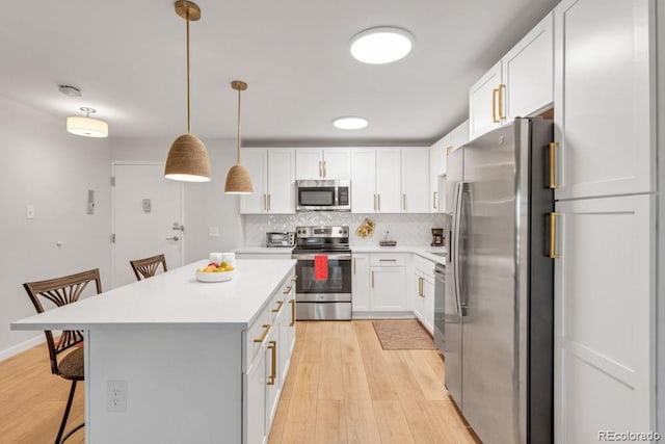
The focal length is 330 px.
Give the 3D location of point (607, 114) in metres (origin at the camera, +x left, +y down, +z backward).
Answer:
(-0.99, -0.38, -1.19)

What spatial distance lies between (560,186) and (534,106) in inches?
18.3

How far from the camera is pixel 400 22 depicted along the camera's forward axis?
1856 mm

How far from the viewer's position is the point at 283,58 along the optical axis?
2287mm

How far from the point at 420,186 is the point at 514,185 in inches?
119

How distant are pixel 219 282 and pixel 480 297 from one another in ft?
5.06

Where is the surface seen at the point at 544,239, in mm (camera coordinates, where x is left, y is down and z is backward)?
(-942, 78, -1473)

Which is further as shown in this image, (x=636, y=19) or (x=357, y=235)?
(x=357, y=235)

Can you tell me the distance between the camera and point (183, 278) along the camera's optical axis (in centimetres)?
226

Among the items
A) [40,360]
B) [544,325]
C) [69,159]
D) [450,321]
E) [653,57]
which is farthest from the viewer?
[69,159]

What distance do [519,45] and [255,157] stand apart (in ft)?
11.1

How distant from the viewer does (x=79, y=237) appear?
402 centimetres

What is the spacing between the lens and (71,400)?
1.79 meters

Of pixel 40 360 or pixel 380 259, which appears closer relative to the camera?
pixel 40 360

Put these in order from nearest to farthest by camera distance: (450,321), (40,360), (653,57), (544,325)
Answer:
1. (653,57)
2. (544,325)
3. (450,321)
4. (40,360)

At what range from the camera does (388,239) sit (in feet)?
15.9

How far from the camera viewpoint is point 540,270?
57.9 inches

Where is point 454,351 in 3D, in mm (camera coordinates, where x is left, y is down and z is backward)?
(-796, 847, -2168)

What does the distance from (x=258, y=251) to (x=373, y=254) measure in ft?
4.89

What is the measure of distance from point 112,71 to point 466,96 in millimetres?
2886

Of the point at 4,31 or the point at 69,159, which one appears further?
the point at 69,159

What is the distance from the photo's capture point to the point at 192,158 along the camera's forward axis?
1.66 metres

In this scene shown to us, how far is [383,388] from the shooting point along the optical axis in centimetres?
251
